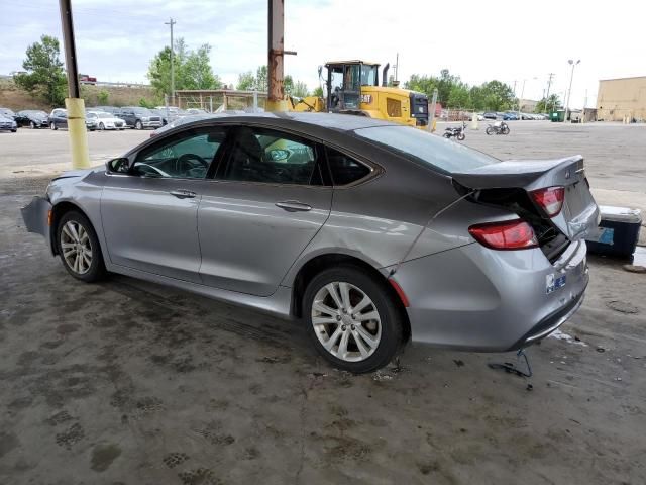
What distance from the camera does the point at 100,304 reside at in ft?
14.3

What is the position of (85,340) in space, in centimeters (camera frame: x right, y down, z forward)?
(-170, 70, 371)

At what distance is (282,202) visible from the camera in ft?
11.0

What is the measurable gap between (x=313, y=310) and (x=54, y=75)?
221ft

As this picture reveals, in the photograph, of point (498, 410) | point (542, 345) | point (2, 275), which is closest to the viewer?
point (498, 410)

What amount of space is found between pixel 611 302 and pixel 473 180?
261 cm

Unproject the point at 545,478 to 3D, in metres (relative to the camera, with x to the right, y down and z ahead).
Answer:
(1.02, 1.08, 2.38)

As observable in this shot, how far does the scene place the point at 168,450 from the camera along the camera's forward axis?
255 cm

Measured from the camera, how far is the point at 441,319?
285 centimetres

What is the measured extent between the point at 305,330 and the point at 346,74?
16500mm

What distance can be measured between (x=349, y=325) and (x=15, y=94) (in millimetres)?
73669

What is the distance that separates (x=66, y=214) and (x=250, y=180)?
2227 mm

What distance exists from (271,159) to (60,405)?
1966 mm

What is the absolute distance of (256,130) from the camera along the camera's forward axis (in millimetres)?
3617

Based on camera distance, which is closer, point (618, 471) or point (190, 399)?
point (618, 471)

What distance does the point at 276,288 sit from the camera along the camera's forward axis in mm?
3449

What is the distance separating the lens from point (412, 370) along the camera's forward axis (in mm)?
3375

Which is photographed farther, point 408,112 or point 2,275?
point 408,112

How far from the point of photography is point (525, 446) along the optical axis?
2.61 meters

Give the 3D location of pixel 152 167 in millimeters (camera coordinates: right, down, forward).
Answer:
(-1389, -614, 4238)

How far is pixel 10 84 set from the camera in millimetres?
67500

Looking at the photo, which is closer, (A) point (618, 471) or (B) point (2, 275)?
(A) point (618, 471)

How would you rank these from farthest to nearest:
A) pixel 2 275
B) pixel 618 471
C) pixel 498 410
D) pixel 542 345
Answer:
pixel 2 275 > pixel 542 345 > pixel 498 410 > pixel 618 471
